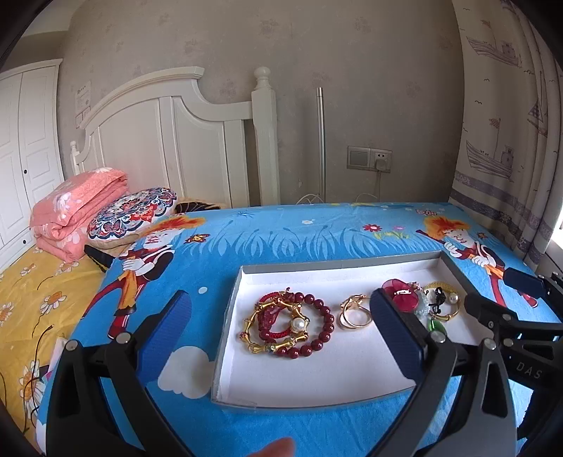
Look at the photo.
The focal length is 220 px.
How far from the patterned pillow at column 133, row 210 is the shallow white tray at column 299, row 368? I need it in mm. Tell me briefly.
Just about 646 mm.

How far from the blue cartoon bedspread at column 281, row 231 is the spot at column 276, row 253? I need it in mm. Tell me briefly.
Just about 68 mm.

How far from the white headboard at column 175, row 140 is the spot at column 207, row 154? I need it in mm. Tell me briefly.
Just about 176 mm.

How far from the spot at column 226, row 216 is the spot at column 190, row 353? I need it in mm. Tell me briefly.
Just about 302 mm.

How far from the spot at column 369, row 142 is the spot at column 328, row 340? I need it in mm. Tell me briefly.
Just about 732 mm.

